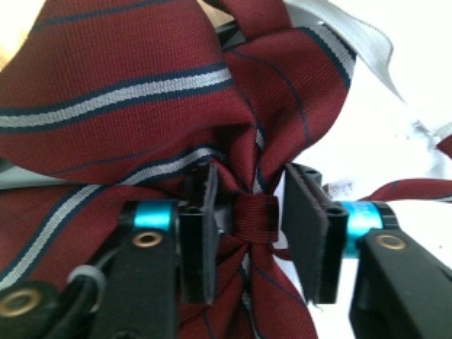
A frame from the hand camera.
Is the dark red necktie closer to the image's right edge than to its left edge?
=> no
If the photo were mistakenly rotated 180 degrees and then flipped left-to-right, which side of centre would the dark red necktie be on, left or right?
=> left
